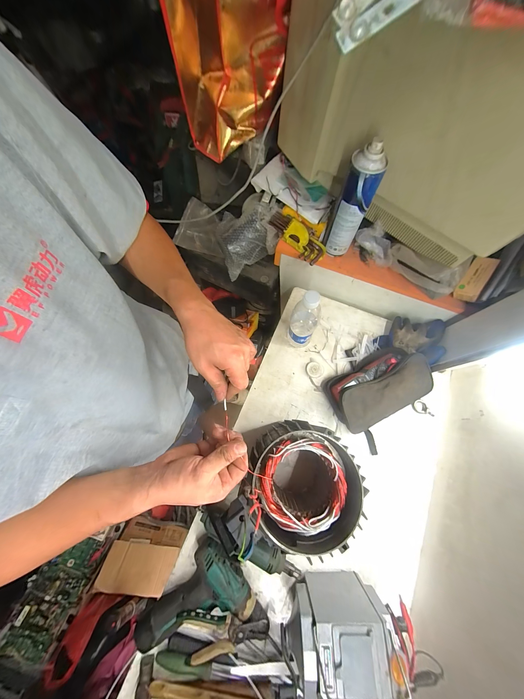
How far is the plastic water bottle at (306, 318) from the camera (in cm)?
51.4
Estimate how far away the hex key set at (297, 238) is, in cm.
57.1
